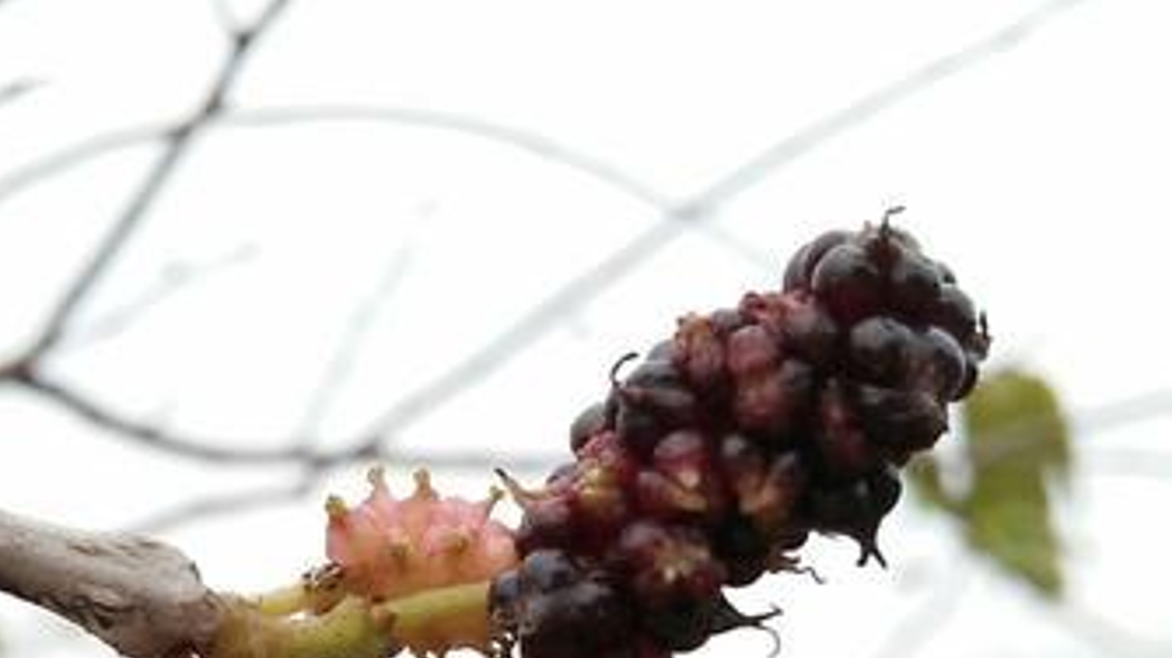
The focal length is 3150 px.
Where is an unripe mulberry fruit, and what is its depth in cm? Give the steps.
Position in the image: (736, 460)
Edges: (523, 656), (942, 267)
Size in pixels = √((942 − 523)² + (656 − 267)²) = 572 px
Actual size ≈ 2.5 cm
Distance from the camera = focal length × actual size / size in pixels = 3150 × 2.5 / 572 = 13.8 cm
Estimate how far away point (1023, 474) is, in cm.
29.8
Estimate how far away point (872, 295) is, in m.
0.14
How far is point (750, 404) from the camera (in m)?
0.14
